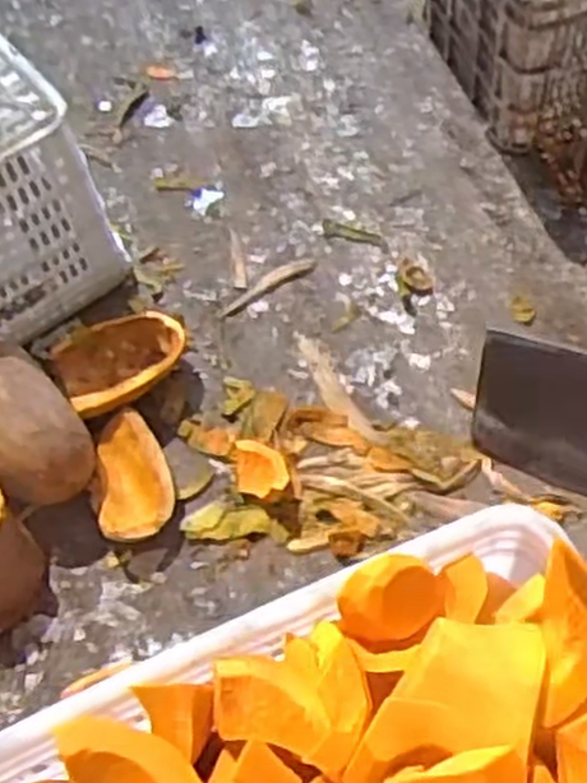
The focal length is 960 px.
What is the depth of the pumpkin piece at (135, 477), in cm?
120.5
